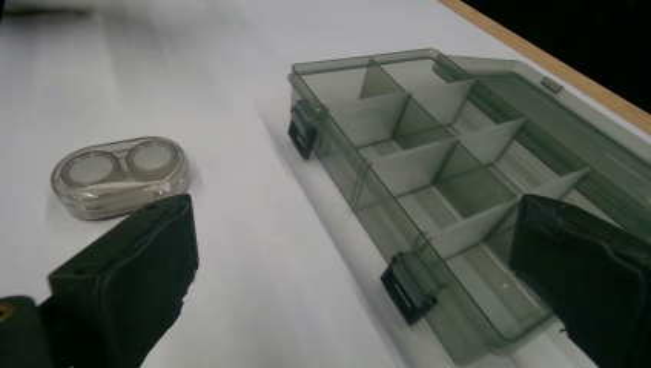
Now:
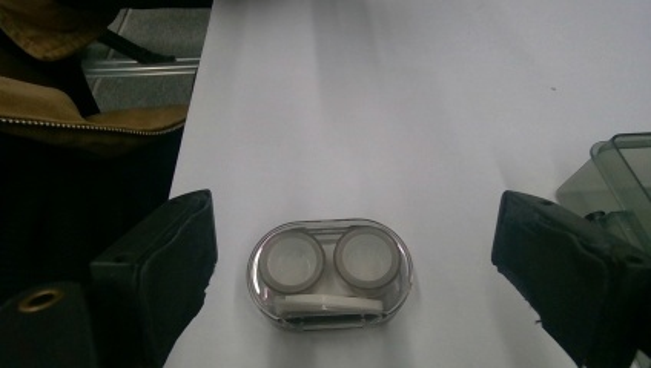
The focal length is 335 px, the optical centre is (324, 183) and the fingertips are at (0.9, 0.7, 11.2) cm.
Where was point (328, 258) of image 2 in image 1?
[121, 162]
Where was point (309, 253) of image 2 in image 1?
[105, 162]
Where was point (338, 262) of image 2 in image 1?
[129, 163]
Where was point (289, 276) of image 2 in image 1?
[88, 177]
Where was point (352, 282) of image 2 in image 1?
[140, 171]
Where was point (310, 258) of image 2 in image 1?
[106, 164]
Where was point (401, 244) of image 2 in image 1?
[178, 147]
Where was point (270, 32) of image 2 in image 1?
[67, 47]
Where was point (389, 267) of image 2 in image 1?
[169, 160]
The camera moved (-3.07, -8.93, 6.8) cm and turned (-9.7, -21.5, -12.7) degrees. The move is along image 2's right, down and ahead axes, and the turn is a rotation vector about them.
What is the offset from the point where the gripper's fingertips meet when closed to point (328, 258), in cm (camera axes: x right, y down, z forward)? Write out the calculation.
Same point in image 1: (121, 162)
Lens distortion: small
Corrected for the turn = (121, 162) rotated by (9.7, 21.5, 12.7) degrees = (276, 83)
Shift in y = 83 - 258 = -175 px
Pixels from centre = 83 - 183 = -100 px
Depth = (focal length × move down - pixels from centre × move ahead) / shift = (335 × (-8.93) - (-100) × 6.8) / (-175) = (-2991.55 - (-680)) / (-175) = -2311.55 / (-175) = 13.2 cm
Right of the camera = (x - centre x) × depth / focal length = (328 - 324) × 13.2 / 335 = 0.2 cm
Down from the camera = (y - centre y) × depth / focal length = (258 - 183) × 13.2 / 335 = 3.0 cm
Offset = (right, down, depth) - fingertips = (0.2, 3.0, 13.2) - (0.9, 0.7, 11.2) = (-0.7, 2.3, 2.0) cm
If I closed now, would that point be between the fingertips? no
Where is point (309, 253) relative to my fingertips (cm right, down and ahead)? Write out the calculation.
Same point in image 1: (105, 162)
Lens distortion: small
Corrected for the turn = (105, 162) rotated by (9.7, 21.5, 12.7) degrees = (264, 81)
Shift in y = 81 - 253 = -172 px
Pixels from centre = 81 - 183 = -102 px
Depth = (focal length × move down - pixels from centre × move ahead) / shift = (335 × (-8.93) - (-102) × 6.8) / (-172) = (-2991.55 - (-693.6)) / (-172) = -2297.95 / (-172) = 13.4 cm
Right of the camera = (x - centre x) × depth / focal length = (309 - 324) × 13.4 / 335 = -0.6 cm
Down from the camera = (y - centre y) × depth / focal length = (253 - 183) × 13.4 / 335 = 2.8 cm
Offset = (right, down, depth) - fingertips = (-0.6, 2.8, 13.4) - (0.9, 0.7, 11.2) = (-1.5, 2.1, 2.2) cm
If I closed now, would that point be between the fingertips? no
